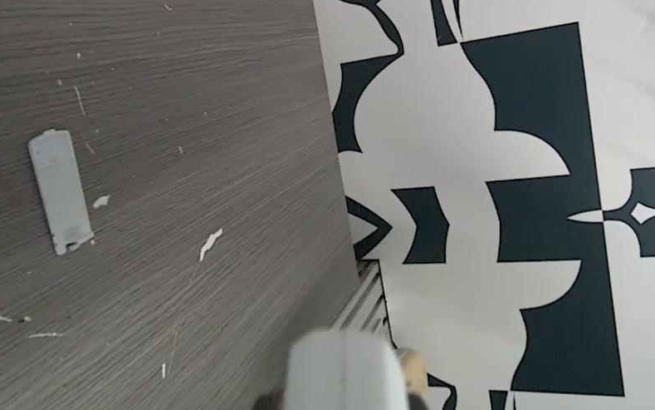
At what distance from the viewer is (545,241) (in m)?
0.692

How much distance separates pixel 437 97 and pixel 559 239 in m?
0.217

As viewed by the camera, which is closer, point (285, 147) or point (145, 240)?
point (145, 240)

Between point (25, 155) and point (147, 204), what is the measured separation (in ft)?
0.311

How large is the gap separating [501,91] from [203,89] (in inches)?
15.07

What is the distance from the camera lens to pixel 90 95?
32.8 centimetres

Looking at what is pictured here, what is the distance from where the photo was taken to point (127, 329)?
355 mm

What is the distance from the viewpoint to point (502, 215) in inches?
27.60

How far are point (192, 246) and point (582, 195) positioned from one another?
0.469m

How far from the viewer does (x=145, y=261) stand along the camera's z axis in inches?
14.59

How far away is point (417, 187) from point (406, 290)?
0.450 ft

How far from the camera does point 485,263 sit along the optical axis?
0.727m

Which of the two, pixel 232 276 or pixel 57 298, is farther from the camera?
pixel 232 276

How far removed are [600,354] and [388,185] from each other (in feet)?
1.043

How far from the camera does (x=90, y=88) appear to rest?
0.328 meters

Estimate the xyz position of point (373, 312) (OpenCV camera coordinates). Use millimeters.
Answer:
(61, 124, 754)

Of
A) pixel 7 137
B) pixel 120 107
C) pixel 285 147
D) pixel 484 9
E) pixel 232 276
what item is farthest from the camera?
pixel 484 9

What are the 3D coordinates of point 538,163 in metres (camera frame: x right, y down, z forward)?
(0.254, -0.050, 0.666)

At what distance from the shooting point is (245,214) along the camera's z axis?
483 millimetres

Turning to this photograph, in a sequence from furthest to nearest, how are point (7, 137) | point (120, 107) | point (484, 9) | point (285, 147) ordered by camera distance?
point (484, 9) → point (285, 147) → point (120, 107) → point (7, 137)

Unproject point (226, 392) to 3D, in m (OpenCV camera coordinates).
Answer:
(-0.075, 0.128, 0.448)

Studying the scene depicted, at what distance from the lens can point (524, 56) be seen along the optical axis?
2.087ft

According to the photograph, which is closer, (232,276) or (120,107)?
(120,107)
